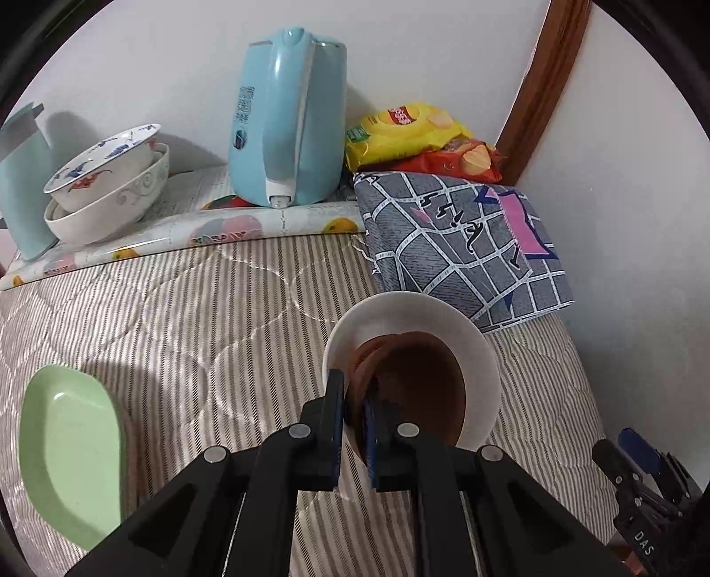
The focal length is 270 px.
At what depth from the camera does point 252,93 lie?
0.635 feet

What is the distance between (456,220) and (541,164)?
0.334m

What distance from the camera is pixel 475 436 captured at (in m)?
0.144

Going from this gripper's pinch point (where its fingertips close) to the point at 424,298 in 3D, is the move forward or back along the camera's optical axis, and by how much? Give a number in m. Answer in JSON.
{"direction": "forward", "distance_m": 0.063}

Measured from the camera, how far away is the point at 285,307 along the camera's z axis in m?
0.237

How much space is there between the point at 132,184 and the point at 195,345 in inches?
7.31

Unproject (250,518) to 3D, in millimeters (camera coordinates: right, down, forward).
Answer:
(-21, 45, 42)

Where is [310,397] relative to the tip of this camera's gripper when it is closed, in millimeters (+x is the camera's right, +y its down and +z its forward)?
(-30, 32, 66)

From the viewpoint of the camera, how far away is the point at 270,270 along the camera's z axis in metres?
0.256

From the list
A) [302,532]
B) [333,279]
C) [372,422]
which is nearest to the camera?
[372,422]

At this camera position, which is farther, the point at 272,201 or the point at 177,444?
the point at 272,201

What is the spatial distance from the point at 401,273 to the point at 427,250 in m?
0.041

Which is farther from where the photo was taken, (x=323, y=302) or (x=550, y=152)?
(x=550, y=152)

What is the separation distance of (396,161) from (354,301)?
0.217m

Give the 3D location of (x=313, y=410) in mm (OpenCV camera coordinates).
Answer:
(-13, 36, 91)

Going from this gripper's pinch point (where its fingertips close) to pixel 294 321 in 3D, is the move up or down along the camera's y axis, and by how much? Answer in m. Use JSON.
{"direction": "up", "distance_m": 0.024}

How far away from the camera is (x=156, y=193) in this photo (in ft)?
0.788

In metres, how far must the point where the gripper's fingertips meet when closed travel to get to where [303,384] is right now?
0.083

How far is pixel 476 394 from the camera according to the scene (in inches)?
6.67

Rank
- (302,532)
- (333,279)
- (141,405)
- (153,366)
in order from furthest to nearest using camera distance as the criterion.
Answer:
1. (333,279)
2. (153,366)
3. (141,405)
4. (302,532)

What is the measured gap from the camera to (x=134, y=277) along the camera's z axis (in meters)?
0.219

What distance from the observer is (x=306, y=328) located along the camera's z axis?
0.750 feet

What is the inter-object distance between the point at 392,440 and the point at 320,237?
9.85 inches

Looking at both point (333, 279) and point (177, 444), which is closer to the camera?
point (177, 444)

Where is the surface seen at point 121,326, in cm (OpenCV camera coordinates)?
(-21.7, 1.7, 19.0)

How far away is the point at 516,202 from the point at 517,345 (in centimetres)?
19.6

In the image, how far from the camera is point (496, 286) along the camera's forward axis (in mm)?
260
